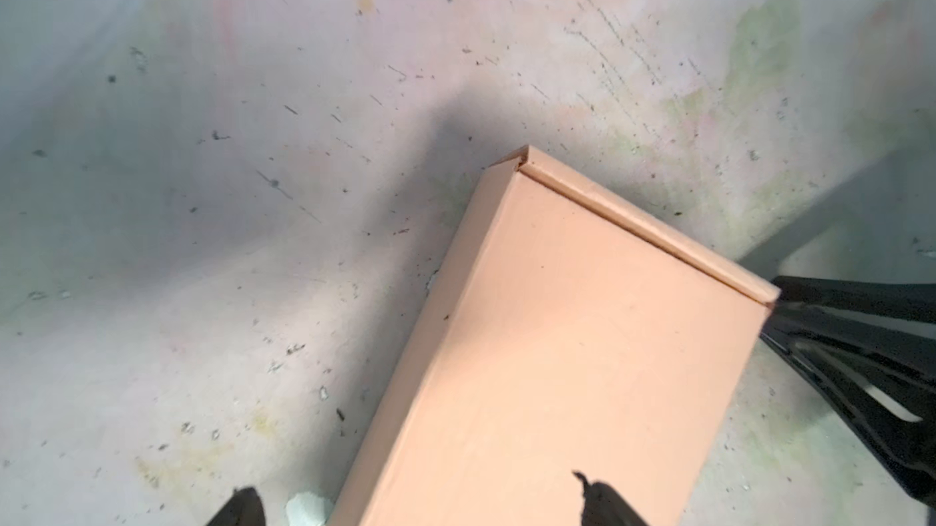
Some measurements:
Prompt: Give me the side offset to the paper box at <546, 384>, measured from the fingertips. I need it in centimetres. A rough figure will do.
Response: right by 4 cm

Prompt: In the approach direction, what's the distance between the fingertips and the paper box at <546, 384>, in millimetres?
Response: 43 mm

